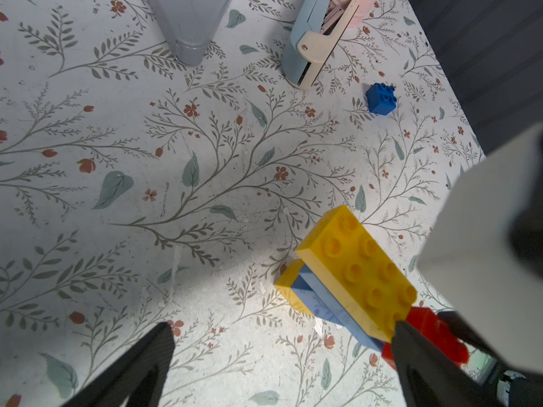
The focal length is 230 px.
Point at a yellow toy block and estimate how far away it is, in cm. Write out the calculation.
Location: (339, 250)
Opposite edges: (335, 297), (385, 253)
Apparent size = √((385 - 335)² + (297 - 253)²) = 67 px
Physical size ≈ 3.5 cm
Distance from the camera = focal length × physical size / apparent size = 230 × 3.5 / 67 = 12.0 cm
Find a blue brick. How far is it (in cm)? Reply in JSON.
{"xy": [381, 100], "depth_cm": 31.2}
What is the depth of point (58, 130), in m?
0.178
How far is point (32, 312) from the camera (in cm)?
15.0
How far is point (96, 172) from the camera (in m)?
0.182
